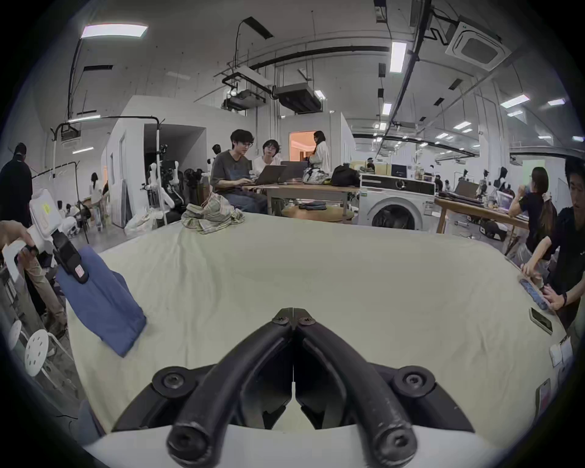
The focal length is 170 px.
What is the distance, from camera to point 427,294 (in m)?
0.34

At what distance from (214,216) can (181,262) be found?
0.37 meters

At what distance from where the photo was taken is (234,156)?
5.388 ft

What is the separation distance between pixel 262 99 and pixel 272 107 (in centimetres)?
51.4

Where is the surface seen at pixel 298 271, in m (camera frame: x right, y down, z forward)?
(0.018, 0.103, 0.478)

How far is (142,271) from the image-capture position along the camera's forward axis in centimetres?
41.8

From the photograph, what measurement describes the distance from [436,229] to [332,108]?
7367 mm

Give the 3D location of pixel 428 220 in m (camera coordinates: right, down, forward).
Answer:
(1.011, -0.105, 1.032)

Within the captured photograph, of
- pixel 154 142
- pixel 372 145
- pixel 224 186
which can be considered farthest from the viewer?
pixel 372 145

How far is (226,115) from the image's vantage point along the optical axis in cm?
441.5

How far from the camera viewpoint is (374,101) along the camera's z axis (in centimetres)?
545.0

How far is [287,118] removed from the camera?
215.01 inches

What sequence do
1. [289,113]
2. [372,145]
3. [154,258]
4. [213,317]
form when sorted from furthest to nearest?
[372,145], [289,113], [154,258], [213,317]

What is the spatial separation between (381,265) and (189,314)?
0.54 meters

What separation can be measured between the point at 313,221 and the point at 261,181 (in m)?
0.69

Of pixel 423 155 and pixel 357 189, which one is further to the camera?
pixel 423 155

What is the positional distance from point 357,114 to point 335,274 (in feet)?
26.67

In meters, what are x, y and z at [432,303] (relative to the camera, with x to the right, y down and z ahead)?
(0.336, 0.165, 0.304)

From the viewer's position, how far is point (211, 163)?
3.26 metres

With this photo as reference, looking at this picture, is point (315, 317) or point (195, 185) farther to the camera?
point (195, 185)

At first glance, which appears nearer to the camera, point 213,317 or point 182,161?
point 213,317

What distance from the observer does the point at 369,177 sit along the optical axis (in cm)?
113.3

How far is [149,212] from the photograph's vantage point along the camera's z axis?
2.60 metres
